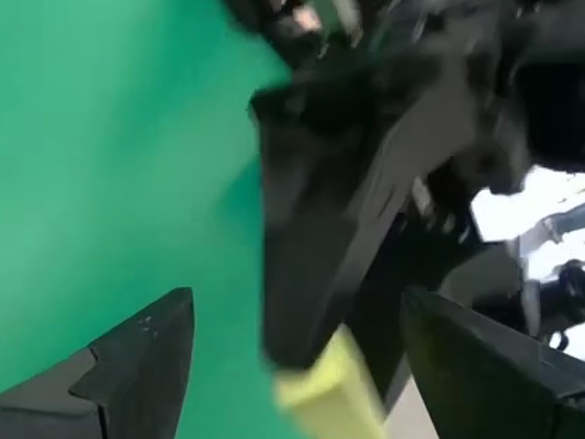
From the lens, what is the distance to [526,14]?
144 mm

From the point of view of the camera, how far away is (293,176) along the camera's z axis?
0.11 metres

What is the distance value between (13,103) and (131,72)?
0.10 meters

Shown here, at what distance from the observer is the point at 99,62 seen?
32.0 cm

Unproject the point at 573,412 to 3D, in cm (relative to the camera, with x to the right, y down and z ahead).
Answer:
(3.4, 2.4, 5.8)

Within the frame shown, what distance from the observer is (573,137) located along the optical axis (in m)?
0.14

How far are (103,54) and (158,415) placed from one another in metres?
0.32

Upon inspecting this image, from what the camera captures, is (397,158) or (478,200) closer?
(397,158)

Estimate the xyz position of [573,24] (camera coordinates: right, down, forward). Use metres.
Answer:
(0.076, -0.053, 0.133)

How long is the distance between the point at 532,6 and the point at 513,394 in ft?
0.43

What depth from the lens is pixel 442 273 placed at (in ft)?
0.49

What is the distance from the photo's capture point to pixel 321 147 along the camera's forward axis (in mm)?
112

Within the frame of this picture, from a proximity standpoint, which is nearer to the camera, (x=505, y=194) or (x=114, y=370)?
(x=114, y=370)

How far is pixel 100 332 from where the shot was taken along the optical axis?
0.23 meters

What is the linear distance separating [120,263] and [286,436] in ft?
0.49

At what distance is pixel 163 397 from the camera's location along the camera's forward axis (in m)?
0.08

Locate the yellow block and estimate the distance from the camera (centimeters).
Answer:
(332, 390), 9.6 centimeters

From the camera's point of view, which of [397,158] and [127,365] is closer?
[127,365]
